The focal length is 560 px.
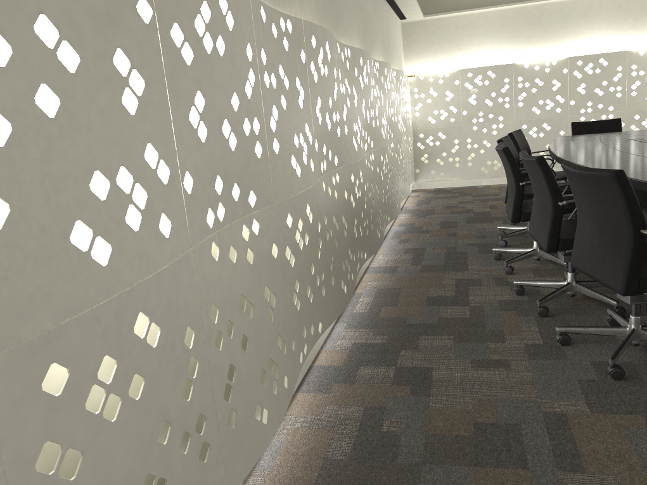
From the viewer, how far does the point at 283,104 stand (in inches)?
85.4

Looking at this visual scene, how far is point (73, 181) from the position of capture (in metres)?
0.89

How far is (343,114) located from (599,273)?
1705 millimetres

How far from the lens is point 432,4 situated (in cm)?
664

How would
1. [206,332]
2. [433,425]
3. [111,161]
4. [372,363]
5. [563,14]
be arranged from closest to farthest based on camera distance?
[111,161], [206,332], [433,425], [372,363], [563,14]

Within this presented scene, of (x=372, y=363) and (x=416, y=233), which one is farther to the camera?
(x=416, y=233)

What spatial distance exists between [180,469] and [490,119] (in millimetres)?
6243

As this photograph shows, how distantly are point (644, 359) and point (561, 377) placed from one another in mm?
355

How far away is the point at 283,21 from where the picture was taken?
2077 millimetres

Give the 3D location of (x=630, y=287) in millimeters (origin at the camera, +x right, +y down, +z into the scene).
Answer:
(1067, 155, 1951)

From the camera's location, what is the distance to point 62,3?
91cm

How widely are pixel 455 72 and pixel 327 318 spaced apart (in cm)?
501

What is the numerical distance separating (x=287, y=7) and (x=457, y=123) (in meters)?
4.83

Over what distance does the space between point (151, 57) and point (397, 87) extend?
4.70 metres

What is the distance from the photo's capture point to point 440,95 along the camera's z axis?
6.73 m

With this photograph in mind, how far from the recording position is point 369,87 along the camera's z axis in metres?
3.80

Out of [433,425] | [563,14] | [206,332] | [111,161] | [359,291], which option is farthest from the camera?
[563,14]

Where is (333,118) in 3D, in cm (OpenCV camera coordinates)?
(5, -61, 274)

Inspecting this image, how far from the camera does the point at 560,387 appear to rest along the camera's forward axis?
2008mm

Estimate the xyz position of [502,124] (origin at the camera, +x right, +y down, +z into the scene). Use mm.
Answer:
(2122, -1399, 6652)

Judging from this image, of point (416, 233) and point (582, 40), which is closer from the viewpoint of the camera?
point (416, 233)

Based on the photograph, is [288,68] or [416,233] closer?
[288,68]

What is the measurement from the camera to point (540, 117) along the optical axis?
650 centimetres
